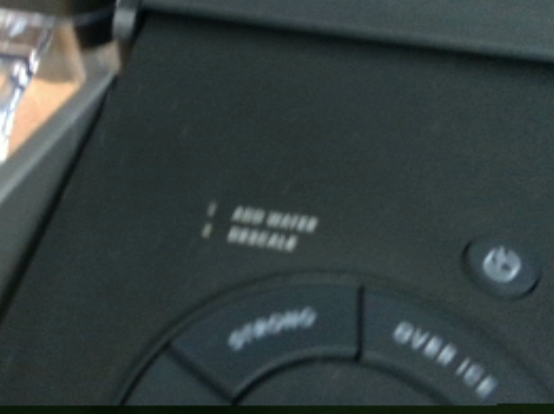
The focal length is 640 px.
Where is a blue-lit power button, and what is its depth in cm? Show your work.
Position in the image: (500, 265)
Endpoints: (466, 268), (538, 268)
Size in the image = 538 − 466 = 72 px
True size ≈ 1.3 cm
Distance from the camera = focal length × true size ÷ size in the image = 640 × 1.3 ÷ 72 = 11.6 cm
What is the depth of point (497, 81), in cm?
14.4
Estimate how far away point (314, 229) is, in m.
0.119
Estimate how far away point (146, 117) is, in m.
0.136
